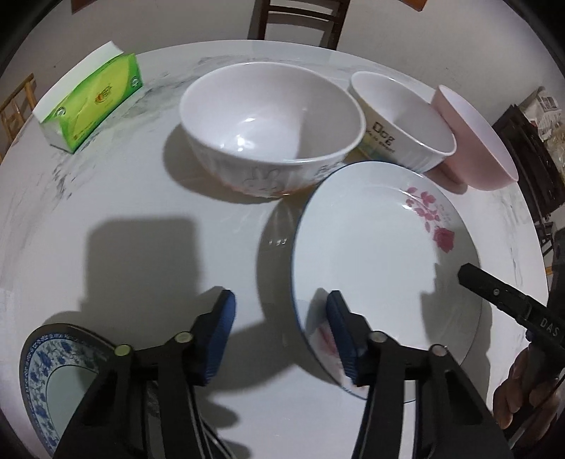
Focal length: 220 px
| lens-to-white rabbit bowl located at column 272, row 123 distance | 7 inches |
| depth of the spot at column 304, row 278 | 4 inches |
| distance between the white ribbed bowl located at column 403, row 117 and the spot at column 450, row 166 | 3 inches |
